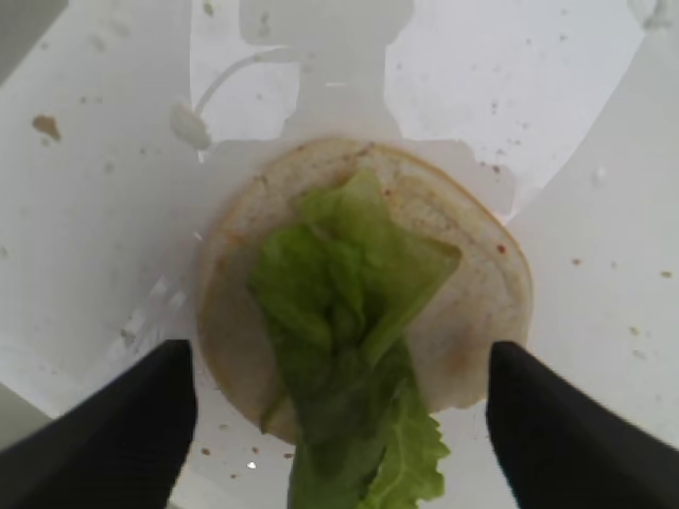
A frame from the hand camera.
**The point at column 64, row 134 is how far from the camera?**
5.2 inches

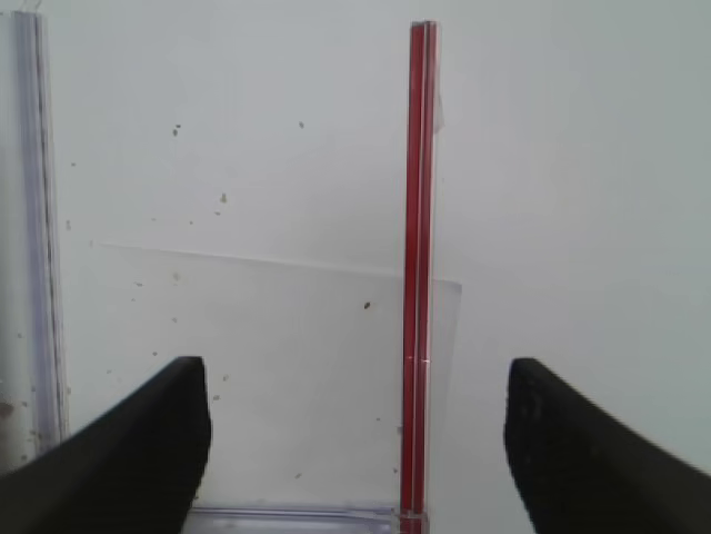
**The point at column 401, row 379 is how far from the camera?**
9.5 inches

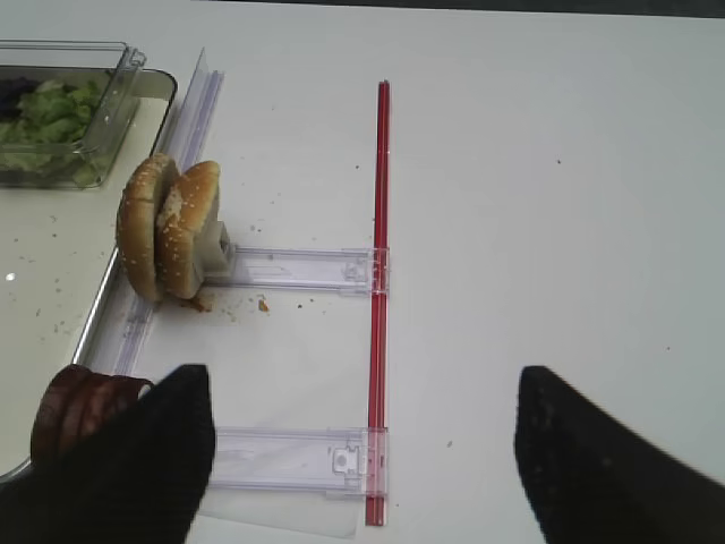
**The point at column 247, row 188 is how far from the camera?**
18.0 inches

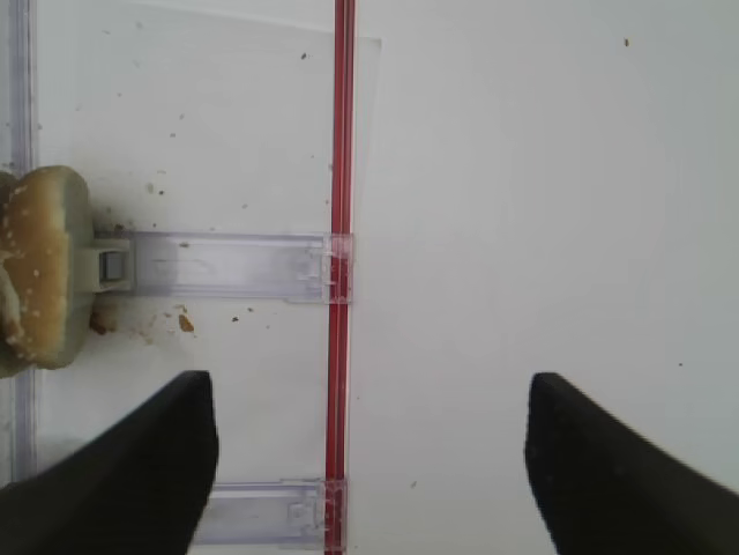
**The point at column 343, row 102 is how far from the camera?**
11.8 inches

